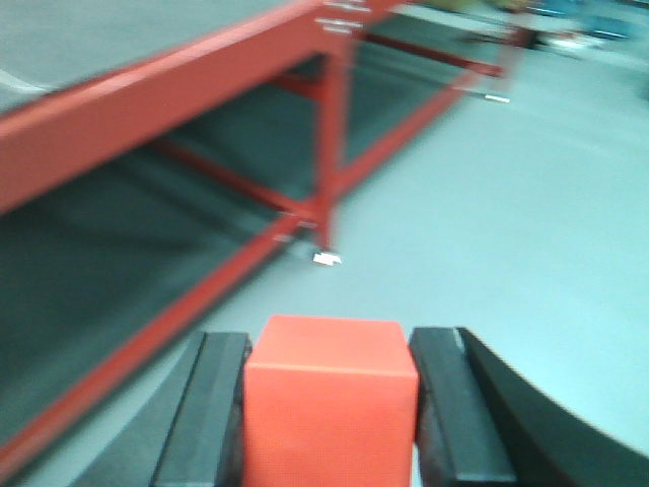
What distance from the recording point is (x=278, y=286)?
4.758 feet

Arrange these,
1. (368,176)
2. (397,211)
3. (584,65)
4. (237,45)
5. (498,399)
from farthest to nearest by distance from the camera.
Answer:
(584,65) > (368,176) > (397,211) > (237,45) > (498,399)

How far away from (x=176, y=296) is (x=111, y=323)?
0.184m

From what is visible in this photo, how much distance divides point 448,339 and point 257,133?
2.075 metres

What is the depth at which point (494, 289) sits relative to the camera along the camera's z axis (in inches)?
56.52

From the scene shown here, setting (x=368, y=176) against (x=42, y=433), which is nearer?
(x=42, y=433)

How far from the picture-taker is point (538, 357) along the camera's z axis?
49.74 inches

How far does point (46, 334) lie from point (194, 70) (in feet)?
3.109

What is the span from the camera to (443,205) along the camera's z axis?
1.730 metres

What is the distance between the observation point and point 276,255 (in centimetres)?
155.4

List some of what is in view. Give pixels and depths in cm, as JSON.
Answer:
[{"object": "block", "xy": [331, 396], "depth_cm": 10.2}, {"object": "red legs", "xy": [331, 141], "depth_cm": 126.4}]

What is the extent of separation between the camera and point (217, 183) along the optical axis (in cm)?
186.0

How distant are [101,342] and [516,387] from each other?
1423 millimetres

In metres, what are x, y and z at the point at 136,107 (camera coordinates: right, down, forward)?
(-0.275, -0.176, 0.745)

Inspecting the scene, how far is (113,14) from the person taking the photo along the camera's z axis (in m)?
0.910

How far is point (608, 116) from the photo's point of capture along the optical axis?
7.212ft

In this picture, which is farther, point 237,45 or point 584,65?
point 584,65

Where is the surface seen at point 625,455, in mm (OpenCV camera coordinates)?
(44, 33, 73)
